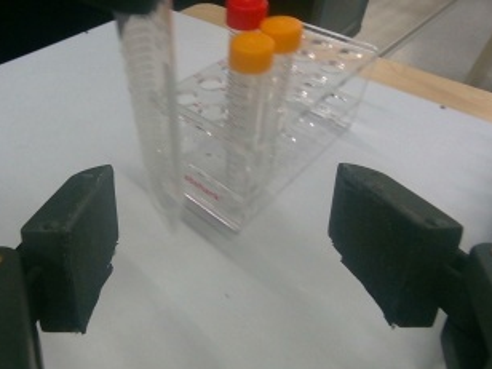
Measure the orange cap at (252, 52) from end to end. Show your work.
True size ≈ 1.8 cm
Endpoints: (231, 50), (272, 55)
Size in pixels = √((272 - 231)² + (55 - 50)²) = 41 px
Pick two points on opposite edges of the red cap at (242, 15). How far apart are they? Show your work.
True size ≈ 1.9 cm
Endpoints: (227, 15), (265, 15)
Size in pixels = 265 - 227 = 38 px
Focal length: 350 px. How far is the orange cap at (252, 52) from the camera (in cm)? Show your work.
Distance = focal length · true size / size in pixels = 350 · 1.8 / 41 = 15.4 cm
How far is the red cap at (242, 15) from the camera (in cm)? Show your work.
Distance = focal length · true size / size in pixels = 350 · 1.9 / 38 = 17.5 cm
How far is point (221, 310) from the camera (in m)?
0.198
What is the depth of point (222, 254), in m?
0.222
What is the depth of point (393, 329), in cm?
18.9
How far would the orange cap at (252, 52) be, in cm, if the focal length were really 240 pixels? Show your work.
Distance = focal length · true size / size in pixels = 240 · 1.8 / 41 = 10.5 cm
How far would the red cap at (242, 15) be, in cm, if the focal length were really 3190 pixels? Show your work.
Distance = focal length · true size / size in pixels = 3190 · 1.9 / 38 = 159.5 cm
